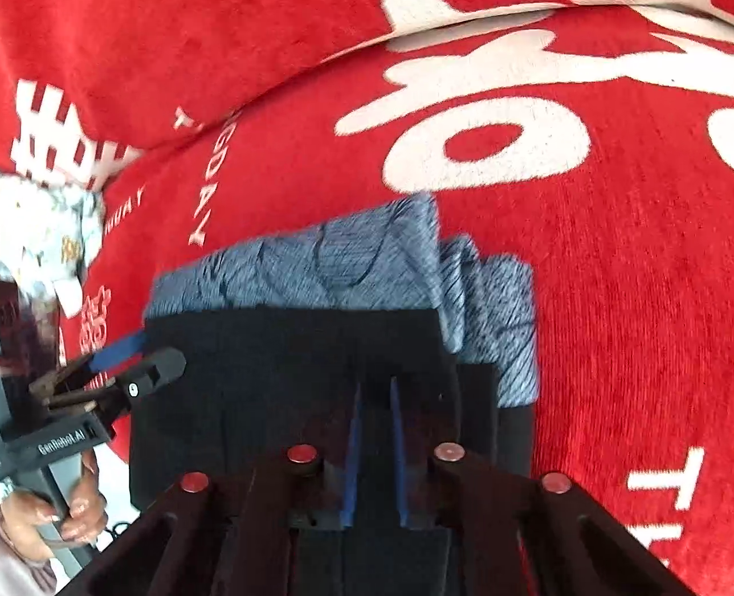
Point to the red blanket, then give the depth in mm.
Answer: (x=641, y=279), 124 millimetres
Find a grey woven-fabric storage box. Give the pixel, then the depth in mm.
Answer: This photo doesn't show any grey woven-fabric storage box.
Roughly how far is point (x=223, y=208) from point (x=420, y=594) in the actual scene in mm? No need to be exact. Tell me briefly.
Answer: The estimated distance from point (x=420, y=594) to point (x=223, y=208) is 317 millimetres.
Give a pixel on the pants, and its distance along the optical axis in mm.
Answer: (x=270, y=364), 151 millimetres
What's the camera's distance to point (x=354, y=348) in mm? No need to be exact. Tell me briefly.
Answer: The distance between the lens and point (x=354, y=348) is 127 millimetres.
